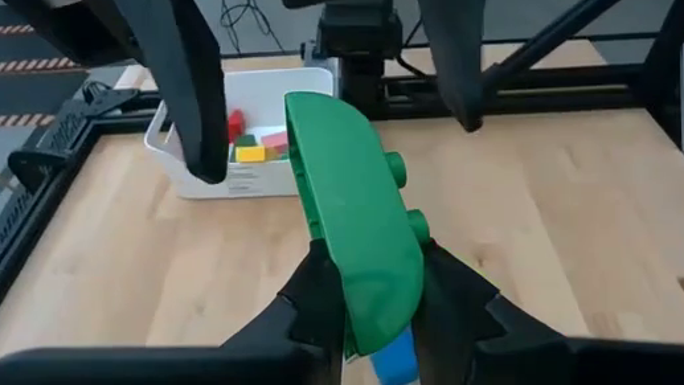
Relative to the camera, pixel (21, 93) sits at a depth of 223 centimeters.
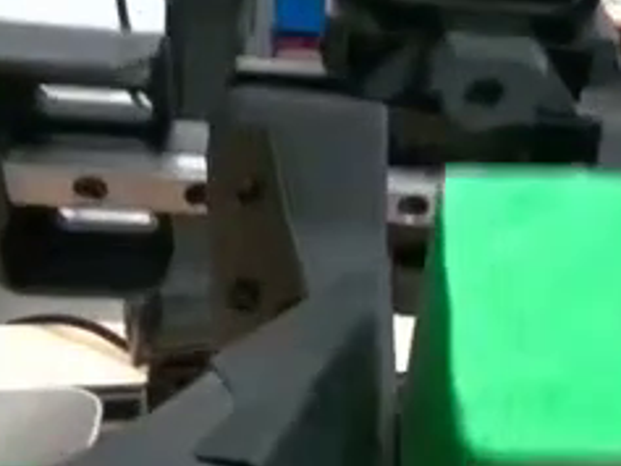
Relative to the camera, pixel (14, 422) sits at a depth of 60 centimeters.
